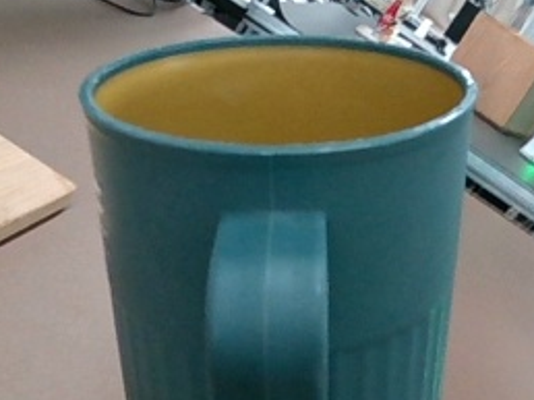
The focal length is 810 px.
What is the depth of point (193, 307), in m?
0.137
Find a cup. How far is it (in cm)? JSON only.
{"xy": [282, 177], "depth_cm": 13.1}
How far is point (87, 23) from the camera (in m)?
1.019
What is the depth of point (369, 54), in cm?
19.4
